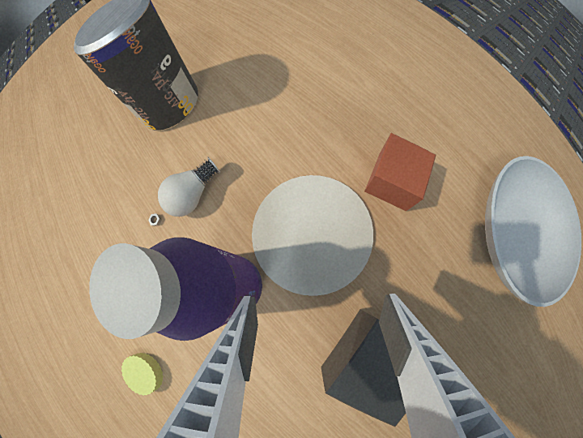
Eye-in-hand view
What is the Euclidean distance from the gripper fingertips to the nut? Tell me briefly.
=> Straight-line range from the fingertips to the nut: 0.172 meters.
How far do the fingertips need to slide left or right to match up with the cube at pixel (364, 371)? Use a full sentence.
=> With respect to the gripper tips, the lateral displacement of the cube at pixel (364, 371) is 0.029 meters right.
Which is nearer the fingertip pads, the cube at pixel (401, 173) or the bottle? Use a full sentence.
=> In the comparison of the cube at pixel (401, 173) and the bottle, the gripper's nearest is the bottle.
How far should the end effector advance along its axis to be level with the bulb? Use a full sentence.
=> In the gripper's forward direction, the gap from the tips to the bulb measures 0.095 meters.
What planar nudge makes the fingers point straight at the cap at pixel (142, 373)? Use a full sentence.
=> The gripper is lined up with the cap at pixel (142, 373) once it moves 0.136 meters left and 0.107 meters down.
